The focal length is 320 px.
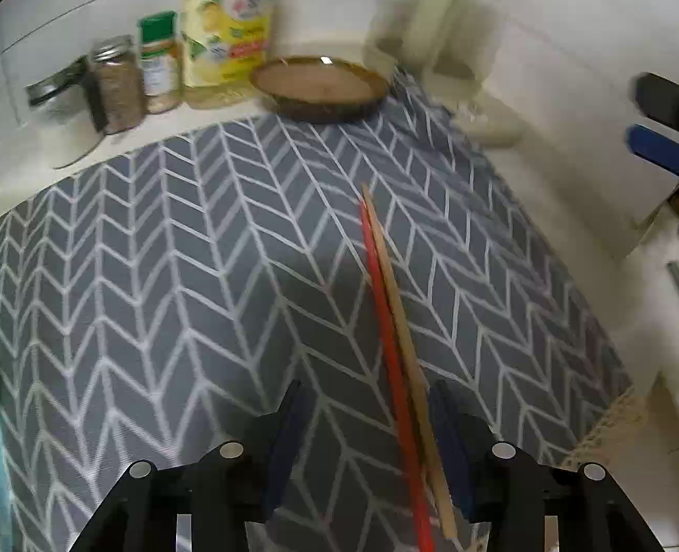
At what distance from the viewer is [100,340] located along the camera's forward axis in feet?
0.470

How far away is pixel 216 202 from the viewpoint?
210mm

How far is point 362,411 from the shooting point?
0.150 meters

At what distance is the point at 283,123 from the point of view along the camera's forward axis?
10.78 inches

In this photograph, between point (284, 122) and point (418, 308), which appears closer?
point (418, 308)

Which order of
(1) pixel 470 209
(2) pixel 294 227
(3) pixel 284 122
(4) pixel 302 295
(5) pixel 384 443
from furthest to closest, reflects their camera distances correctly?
(3) pixel 284 122, (1) pixel 470 209, (2) pixel 294 227, (4) pixel 302 295, (5) pixel 384 443

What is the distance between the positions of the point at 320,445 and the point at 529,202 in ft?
0.979

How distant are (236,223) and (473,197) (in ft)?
0.650

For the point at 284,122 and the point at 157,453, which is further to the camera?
the point at 284,122

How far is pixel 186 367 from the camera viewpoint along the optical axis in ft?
0.482

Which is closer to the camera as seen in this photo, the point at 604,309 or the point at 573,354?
the point at 573,354

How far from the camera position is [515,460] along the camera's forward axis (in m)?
0.061

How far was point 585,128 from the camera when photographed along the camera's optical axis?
10.21 inches

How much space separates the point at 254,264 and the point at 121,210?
121 mm

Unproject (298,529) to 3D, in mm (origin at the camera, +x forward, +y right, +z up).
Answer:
(112, -22, -115)

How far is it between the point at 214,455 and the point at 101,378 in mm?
118

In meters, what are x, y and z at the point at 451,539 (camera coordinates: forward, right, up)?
(0.114, 0.055, -0.133)

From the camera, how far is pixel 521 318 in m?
0.199

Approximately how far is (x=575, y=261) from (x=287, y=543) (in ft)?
1.073

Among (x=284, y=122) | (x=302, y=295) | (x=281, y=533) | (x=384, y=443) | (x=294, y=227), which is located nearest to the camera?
(x=281, y=533)

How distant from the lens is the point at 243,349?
0.518 ft

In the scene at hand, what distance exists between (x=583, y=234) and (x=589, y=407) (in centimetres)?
20.7

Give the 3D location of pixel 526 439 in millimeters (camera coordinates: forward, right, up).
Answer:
(150, 112, -97)
